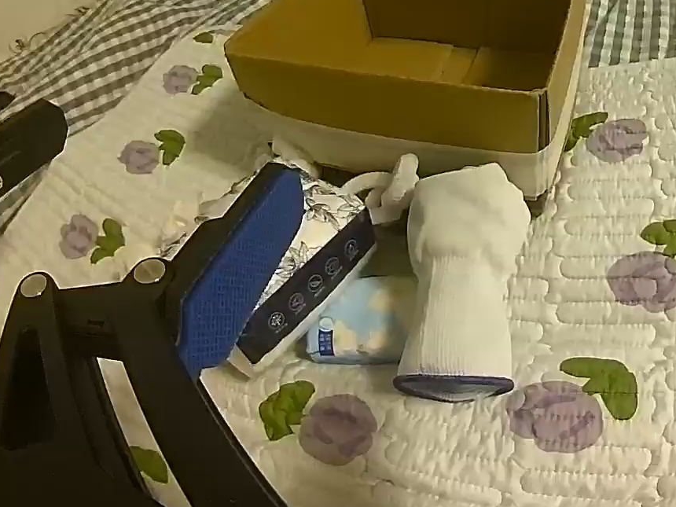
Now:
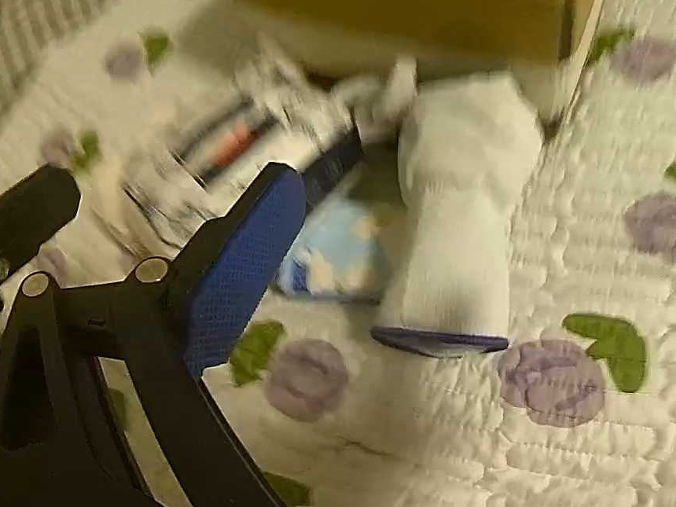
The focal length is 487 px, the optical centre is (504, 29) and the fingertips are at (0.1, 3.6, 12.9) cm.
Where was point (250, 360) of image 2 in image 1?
[282, 417]
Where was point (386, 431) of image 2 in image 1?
[412, 468]
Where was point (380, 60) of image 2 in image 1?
[386, 158]
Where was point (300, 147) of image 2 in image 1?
[320, 231]
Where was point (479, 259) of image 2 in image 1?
[482, 315]
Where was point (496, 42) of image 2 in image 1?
[483, 138]
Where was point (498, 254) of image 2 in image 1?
[499, 311]
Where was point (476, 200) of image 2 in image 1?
[477, 267]
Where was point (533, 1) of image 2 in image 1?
[512, 101]
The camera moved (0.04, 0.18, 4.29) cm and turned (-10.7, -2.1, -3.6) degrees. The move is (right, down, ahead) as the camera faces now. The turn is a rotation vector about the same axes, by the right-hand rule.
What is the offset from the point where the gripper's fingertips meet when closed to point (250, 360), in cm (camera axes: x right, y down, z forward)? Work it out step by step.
Same point in image 1: (282, 417)
Lens distortion: too large to triangulate
Depth: about 16.7 cm
Right of the camera: about -12.1 cm
Down from the camera: about 15.8 cm
From the fingertips = (right, down, depth) - fingertips = (-12.1, 15.8, 16.7) - (0.1, 3.6, 12.9) = (-12.2, 12.2, 3.8) cm
Is that point where the fingertips would close? no
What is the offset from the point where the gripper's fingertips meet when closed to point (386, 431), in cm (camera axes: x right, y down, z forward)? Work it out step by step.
Same point in image 1: (412, 468)
Lens distortion: too large to triangulate
Depth: about 14.4 cm
Right of the camera: about -4.9 cm
Down from the camera: about 16.5 cm
From the fingertips = (right, down, depth) - fingertips = (-4.9, 16.5, 14.4) - (0.1, 3.6, 12.9) = (-5.0, 12.9, 1.5) cm
Is that point where the fingertips would close? no
